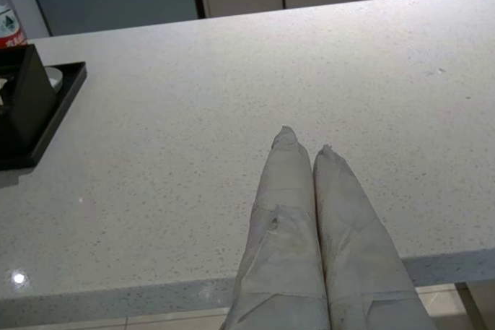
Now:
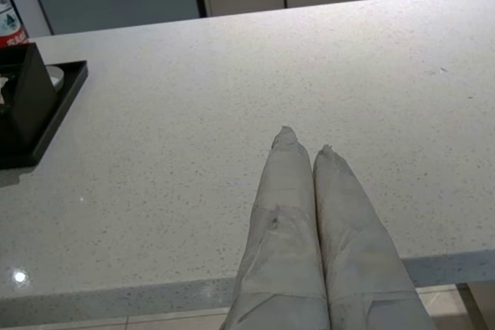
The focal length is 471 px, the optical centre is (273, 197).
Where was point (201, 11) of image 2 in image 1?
[200, 12]
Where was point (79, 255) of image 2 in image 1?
[78, 256]
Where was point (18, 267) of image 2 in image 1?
[17, 268]
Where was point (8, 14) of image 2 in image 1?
[7, 16]
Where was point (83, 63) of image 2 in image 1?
[82, 65]
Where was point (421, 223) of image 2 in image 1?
[419, 223]
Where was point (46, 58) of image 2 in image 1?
[45, 59]
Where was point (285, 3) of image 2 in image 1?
[283, 3]
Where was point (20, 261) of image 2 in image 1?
[19, 261]
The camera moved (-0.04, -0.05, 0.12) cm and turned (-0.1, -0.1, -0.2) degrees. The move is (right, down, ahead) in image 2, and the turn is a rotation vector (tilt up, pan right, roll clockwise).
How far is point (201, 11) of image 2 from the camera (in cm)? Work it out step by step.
Same point in image 1: (200, 12)
Lens distortion: small
Without the rotation = (200, 12) rotated by (0.1, 0.1, 0.2) degrees = (201, 11)
Parallax in x = 201 - 201 = 0 px, too small to triangulate
Estimated depth ~ 194.2 cm
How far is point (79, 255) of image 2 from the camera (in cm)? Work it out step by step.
Same point in image 1: (78, 256)
Lens distortion: small
Without the rotation = (78, 256) rotated by (0.1, 0.1, 0.2) degrees = (79, 254)
Parallax in y = 254 - 255 = -1 px, too small to triangulate
Estimated depth ~ 40.5 cm
